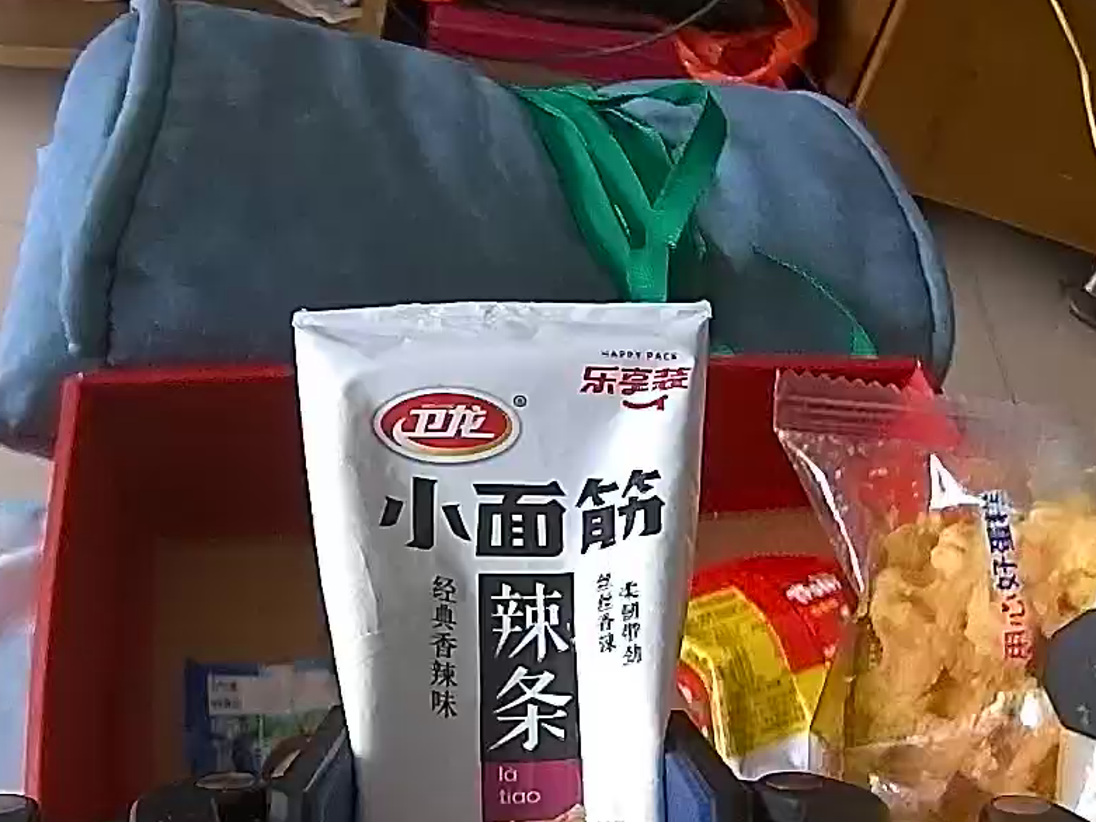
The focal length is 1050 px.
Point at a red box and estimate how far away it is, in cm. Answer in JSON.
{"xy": [180, 550], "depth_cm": 33.3}
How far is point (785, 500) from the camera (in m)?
0.385
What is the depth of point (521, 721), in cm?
13.8
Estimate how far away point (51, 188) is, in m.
0.314
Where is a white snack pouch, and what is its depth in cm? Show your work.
Location: (500, 462)
Edge pixels: (336, 664), (675, 664)
Size in the image = 675 - 336 = 339 px
Physical size ≈ 4.6 cm
Depth = focal length × physical size / size in the image = 1050 × 4.6 / 339 = 14.2 cm
